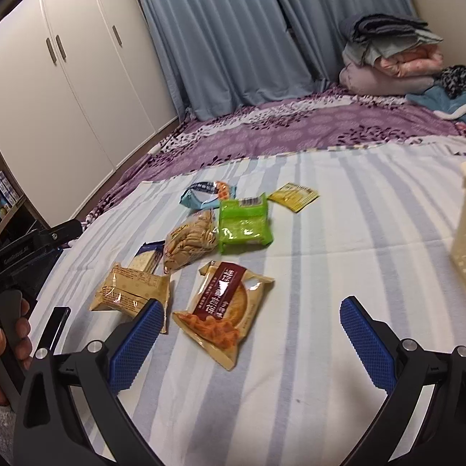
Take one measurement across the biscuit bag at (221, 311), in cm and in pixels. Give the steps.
Real span ≈ 6.0 cm
Edge pixels: (193, 298), (251, 325)
Span in the image = √((251 - 193)² + (325 - 298)²) = 64 px
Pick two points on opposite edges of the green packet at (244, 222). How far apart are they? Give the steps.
Real span ≈ 6.3 cm
Edge pixels: (219, 227), (268, 218)
Span in the image = √((268 - 219)² + (227 - 218)²) = 50 px
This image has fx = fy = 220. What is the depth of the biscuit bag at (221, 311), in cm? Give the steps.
Depth = focal length · real span / span in the image = 220 · 6.0 / 64 = 20.6 cm
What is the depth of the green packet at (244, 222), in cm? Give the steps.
Depth = focal length · real span / span in the image = 220 · 6.3 / 50 = 27.7 cm
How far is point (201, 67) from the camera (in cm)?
112.2
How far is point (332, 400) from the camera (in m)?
0.129
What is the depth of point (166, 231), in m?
0.394
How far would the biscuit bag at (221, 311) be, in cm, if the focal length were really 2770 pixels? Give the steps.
Depth = focal length · real span / span in the image = 2770 · 6.0 / 64 = 259.7 cm
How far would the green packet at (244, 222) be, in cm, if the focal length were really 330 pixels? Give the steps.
Depth = focal length · real span / span in the image = 330 · 6.3 / 50 = 41.6 cm
